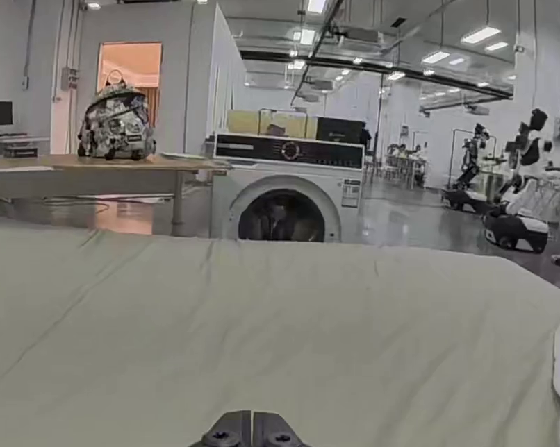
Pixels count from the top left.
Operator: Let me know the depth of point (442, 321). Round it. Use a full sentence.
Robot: The distance between the lens and point (442, 321) is 0.6 metres.
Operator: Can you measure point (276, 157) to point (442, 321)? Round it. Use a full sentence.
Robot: From point (276, 157) to point (442, 321) it is 1.0 metres.
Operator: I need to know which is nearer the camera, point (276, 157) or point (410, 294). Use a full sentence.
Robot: Of point (276, 157) and point (410, 294), the lower depth value goes to point (410, 294).
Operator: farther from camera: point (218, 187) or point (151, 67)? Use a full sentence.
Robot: Of point (218, 187) and point (151, 67), the one sitting further away is point (151, 67).
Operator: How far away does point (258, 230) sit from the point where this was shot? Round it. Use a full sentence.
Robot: The camera's distance to point (258, 230) comes out to 1.6 metres.
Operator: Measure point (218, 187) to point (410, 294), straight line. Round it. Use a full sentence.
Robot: The segment joining point (218, 187) and point (410, 294) has a length of 1.0 metres.
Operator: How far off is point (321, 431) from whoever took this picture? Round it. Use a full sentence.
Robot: Point (321, 431) lies at roughly 0.4 metres from the camera.
